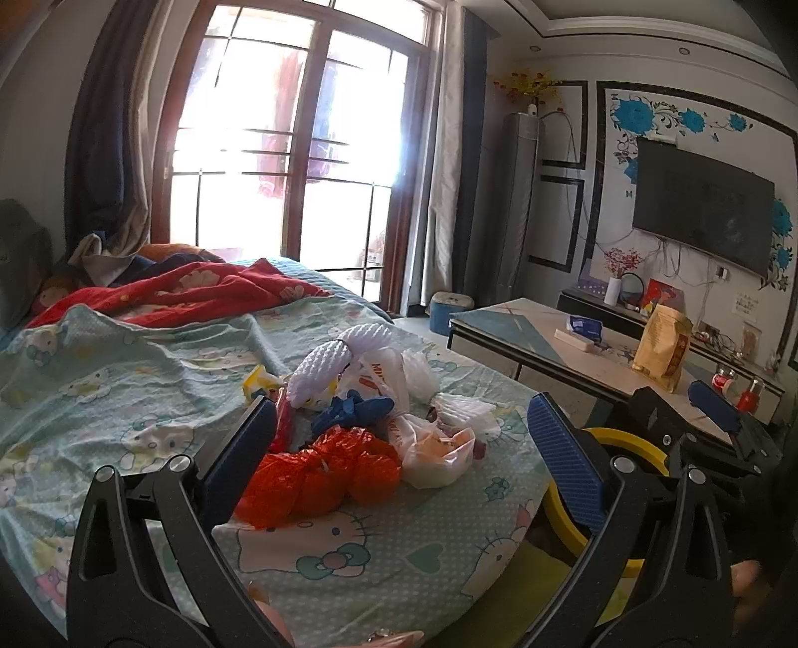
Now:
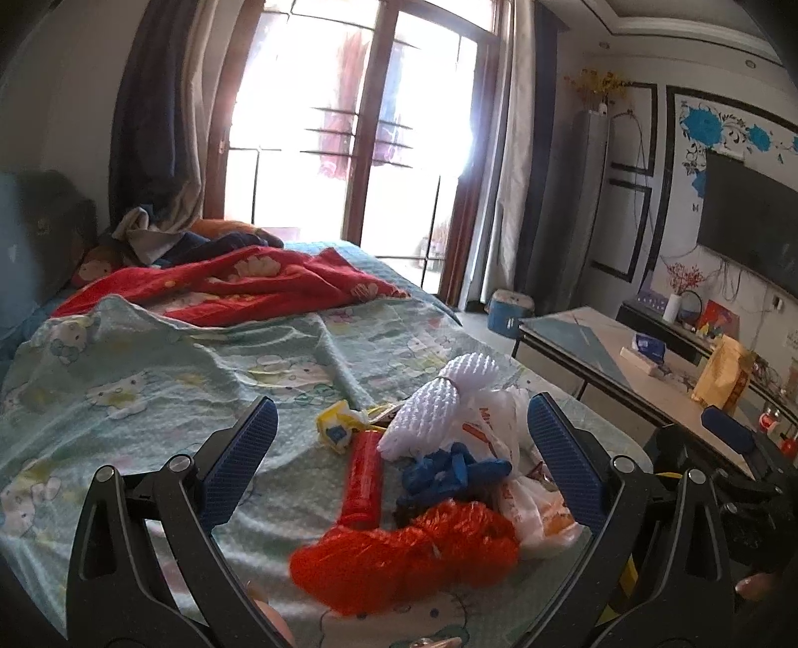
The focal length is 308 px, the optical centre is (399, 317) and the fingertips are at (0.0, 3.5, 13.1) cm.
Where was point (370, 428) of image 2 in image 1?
[283, 386]
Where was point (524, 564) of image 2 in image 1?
[420, 493]
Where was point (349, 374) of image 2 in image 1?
[273, 355]
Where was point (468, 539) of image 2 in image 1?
[347, 452]
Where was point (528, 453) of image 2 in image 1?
[422, 402]
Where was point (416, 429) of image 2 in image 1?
[307, 371]
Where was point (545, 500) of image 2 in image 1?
[426, 429]
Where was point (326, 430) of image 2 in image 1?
[251, 394]
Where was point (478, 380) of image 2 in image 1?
[369, 340]
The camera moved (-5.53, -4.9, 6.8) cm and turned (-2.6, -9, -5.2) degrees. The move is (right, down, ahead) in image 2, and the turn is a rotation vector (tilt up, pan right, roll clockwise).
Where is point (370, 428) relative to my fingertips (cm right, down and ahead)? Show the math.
In image 1: (283, 386)
Lens distortion: small
Without the rotation = (283, 386) rotated by (2.6, 9, 5.2) degrees = (331, 361)
Shift in y = 361 - 428 = -67 px
Pixels from centre = 361 - 317 = 44 px
Depth = (focal length * move down - pixels from centre * move ahead) / shift = (308 * (-4.9) - 44 * 6.8) / (-67) = (-1509.2 - 299.2) / (-67) = -1808.4 / (-67) = 27.0 cm
Right of the camera ~ -2.7 cm
Down from the camera ~ 10.2 cm
Offset = (right, down, depth) - fingertips = (-2.7, 10.2, 27.0) - (0.0, 3.5, 13.1) = (-2.7, 6.7, 13.9) cm
Would the fingertips close on that exact spot? no
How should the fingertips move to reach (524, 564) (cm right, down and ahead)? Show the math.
In image 1: (420, 493)
Lens distortion: too large to triangulate
Depth by eye ~ 16.7 cm
Right of the camera ~ 9.8 cm
Down from the camera ~ 19.3 cm
Offset = (right, down, depth) - fingertips = (9.8, 19.3, 16.7) - (0.0, 3.5, 13.1) = (9.8, 15.8, 3.6) cm
Would the fingertips close on that exact spot? no
